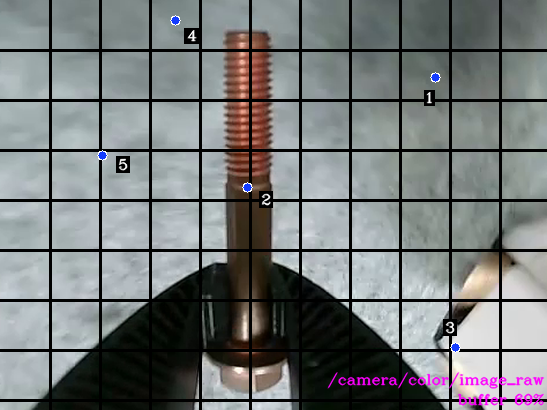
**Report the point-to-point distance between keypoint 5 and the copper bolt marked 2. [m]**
0.077 m

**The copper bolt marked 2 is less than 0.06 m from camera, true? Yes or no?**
no

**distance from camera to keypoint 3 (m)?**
0.223 m

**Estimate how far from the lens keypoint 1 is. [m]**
0.174 m

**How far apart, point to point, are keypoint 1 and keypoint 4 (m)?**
0.086 m

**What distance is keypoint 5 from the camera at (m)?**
0.168 m

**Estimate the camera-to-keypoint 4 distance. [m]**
0.152 m

